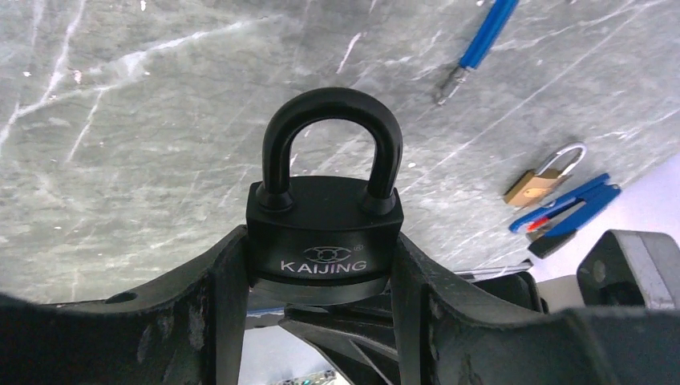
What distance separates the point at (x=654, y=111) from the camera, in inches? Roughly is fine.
Roughly 16 in.
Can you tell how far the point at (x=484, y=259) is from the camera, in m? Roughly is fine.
Roughly 0.62 m.
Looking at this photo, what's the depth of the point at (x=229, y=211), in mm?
Roughly 294 mm.
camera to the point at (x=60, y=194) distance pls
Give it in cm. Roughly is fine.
Roughly 23 cm.
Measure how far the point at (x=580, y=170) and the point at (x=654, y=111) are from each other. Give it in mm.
Roughly 99 mm.
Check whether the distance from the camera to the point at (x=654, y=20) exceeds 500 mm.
No.
